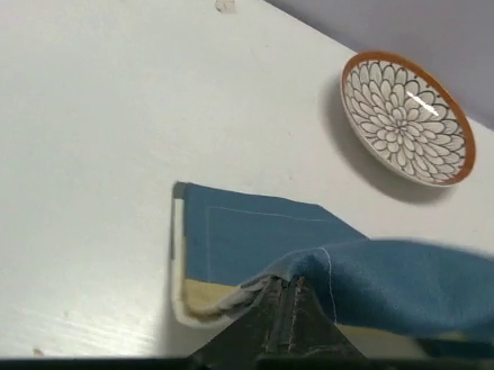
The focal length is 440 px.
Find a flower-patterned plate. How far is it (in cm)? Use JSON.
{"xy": [409, 122], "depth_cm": 59.2}
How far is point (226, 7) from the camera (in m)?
0.539
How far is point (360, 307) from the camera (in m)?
0.152
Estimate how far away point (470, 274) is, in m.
0.172
